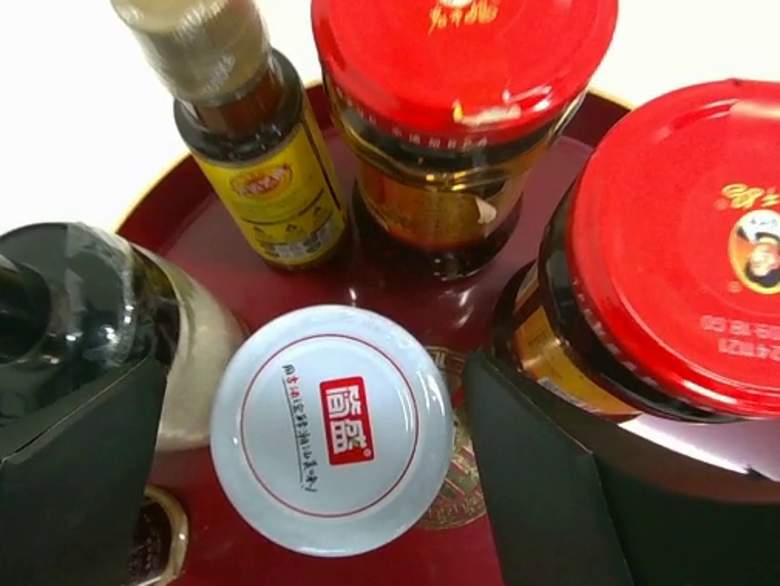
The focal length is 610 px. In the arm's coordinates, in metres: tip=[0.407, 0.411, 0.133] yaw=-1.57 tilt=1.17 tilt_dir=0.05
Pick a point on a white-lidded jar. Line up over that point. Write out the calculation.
White-lidded jar: pixel (332, 432)
Where the gripper would land: (314, 372)
Offset right in the image ≈ 0.005 m
Offset up in the image ≈ -0.015 m
Image right, in the arm's axes = (cos(yaw), sin(yaw)) = (cos(-1.57), sin(-1.57)) = (0.001, -1.000)
Image up, in the arm's axes = (-sin(yaw), cos(yaw)) = (1.000, 0.001)
Move = offset right × image right + offset up × image up = 0.005 × (0.001, -1.000) + (-0.015) × (1.000, 0.001) = (-0.015, -0.005) m
New position = tip + move = (0.407, 0.411) + (-0.015, -0.005) = (0.392, 0.406) m
Length of the move = √((-0.015)² + (-0.005)²) = 0.016 m
Lined up already (within 0.02 m)? 0.016 < 0.02, so yes
